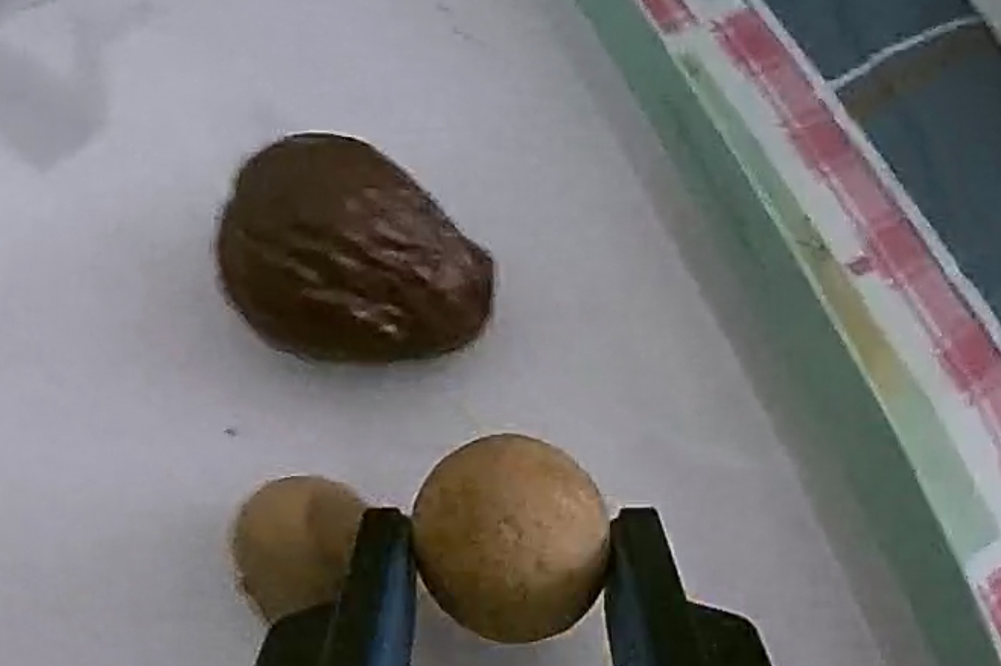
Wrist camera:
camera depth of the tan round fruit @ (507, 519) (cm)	11.2
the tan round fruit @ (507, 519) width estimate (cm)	2.5
